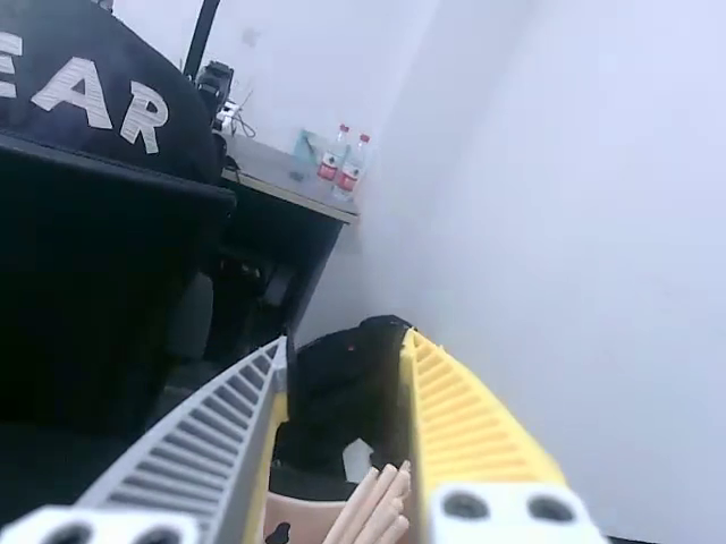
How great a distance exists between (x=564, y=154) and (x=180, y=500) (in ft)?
3.433

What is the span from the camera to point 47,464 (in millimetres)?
386

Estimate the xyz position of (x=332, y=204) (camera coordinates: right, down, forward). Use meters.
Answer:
(-0.050, -0.177, 1.505)

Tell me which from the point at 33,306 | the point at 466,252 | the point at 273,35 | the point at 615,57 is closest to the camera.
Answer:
the point at 33,306

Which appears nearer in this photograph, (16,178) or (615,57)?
(16,178)

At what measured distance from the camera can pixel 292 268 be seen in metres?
1.584

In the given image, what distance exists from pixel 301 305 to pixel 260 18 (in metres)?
0.862

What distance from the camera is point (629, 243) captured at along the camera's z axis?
0.829 meters

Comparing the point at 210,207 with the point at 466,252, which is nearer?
the point at 210,207

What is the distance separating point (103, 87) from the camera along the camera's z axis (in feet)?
1.897

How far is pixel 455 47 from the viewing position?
1.409 metres

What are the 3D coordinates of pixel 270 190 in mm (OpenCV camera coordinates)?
(-216, -202, 1398)

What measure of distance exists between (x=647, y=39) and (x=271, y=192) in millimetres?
908

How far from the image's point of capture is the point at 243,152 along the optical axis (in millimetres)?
1527

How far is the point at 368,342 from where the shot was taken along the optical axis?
4.111 feet

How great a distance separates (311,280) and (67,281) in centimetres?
114.8

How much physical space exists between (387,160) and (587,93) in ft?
2.208

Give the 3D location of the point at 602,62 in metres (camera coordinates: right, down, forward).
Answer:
(0.472, -0.378, 0.967)

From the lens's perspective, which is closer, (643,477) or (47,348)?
(47,348)

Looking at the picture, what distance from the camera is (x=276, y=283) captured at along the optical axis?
1591 mm

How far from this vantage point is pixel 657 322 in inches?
29.69

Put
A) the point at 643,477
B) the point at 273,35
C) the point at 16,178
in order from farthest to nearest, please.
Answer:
1. the point at 273,35
2. the point at 643,477
3. the point at 16,178

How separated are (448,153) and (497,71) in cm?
21.9
